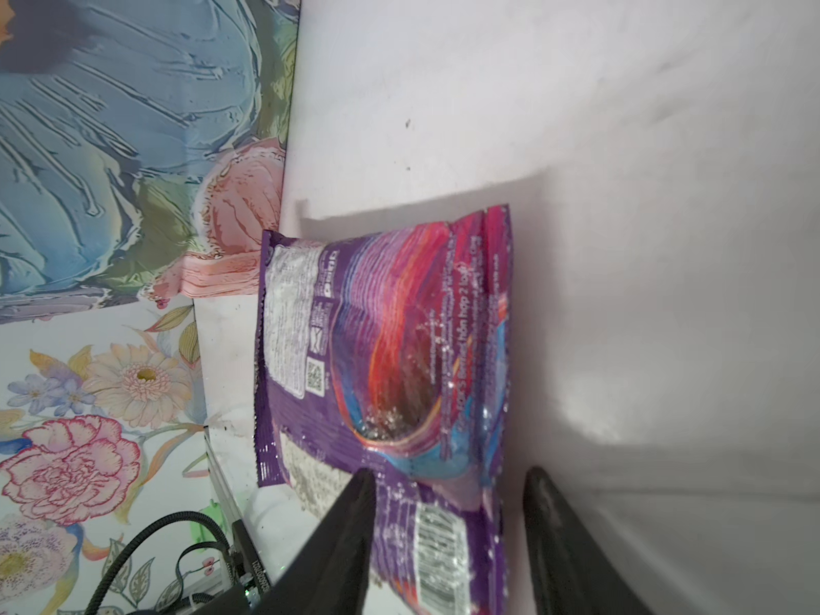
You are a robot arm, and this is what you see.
Q1. From where the fingers are now, what move reaches the purple pouch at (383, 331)? Give all three directions. Use cm.
A1. 1.7 to the left, 3.3 up, 2.2 forward

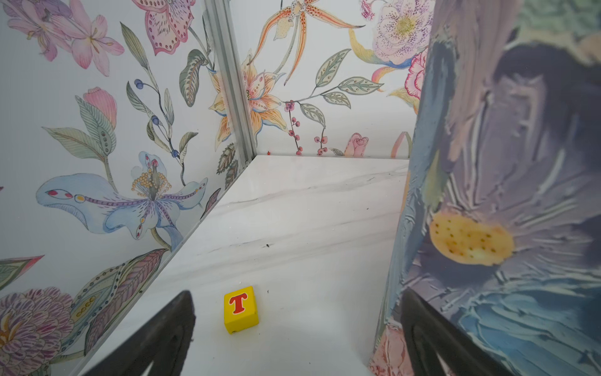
Q2. From where the fingers are now, what move reaches the small yellow cube? Give all three directions. Use cm.
A2. 5.1 to the left, 10.6 down, 6.3 forward

